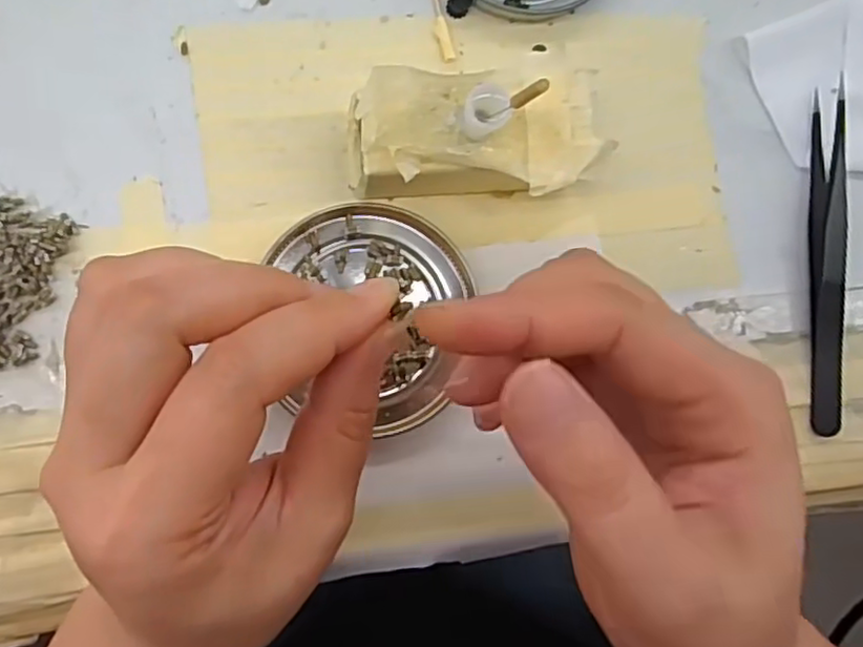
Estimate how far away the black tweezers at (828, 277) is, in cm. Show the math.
Edge pixels: (839, 81), (839, 432)
True size parallel to the image plane: about 13.0 cm
Apparent size = 432 - 81 = 351 px
Focal length: about 680 px
Depth = focal length * true size / apparent size = 680 * 13.0 / 351 = 25.2 cm
